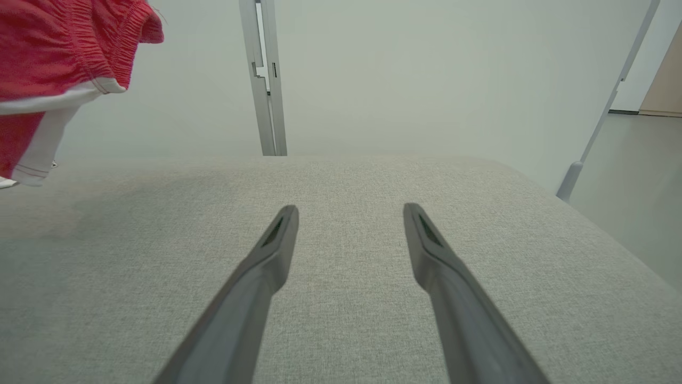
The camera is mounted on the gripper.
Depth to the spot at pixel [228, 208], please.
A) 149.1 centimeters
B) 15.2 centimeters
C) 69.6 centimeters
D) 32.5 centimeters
D
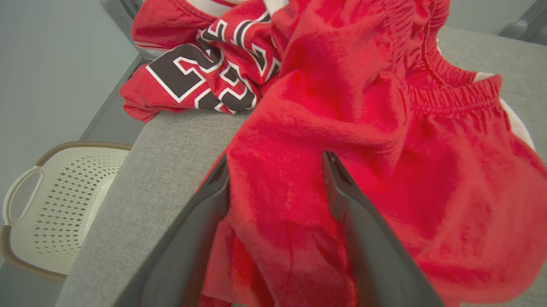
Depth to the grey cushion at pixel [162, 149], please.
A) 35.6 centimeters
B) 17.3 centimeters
B
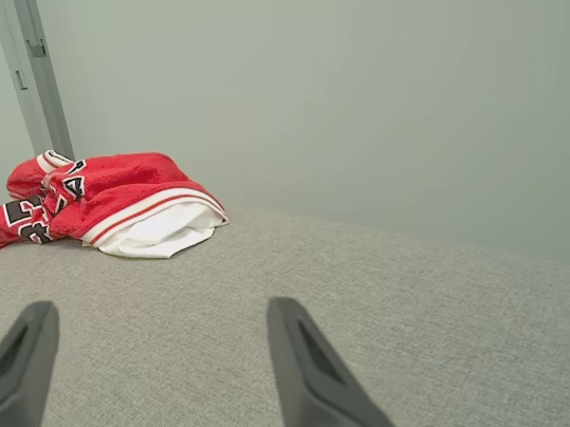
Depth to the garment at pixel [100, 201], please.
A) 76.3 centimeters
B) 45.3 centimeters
B
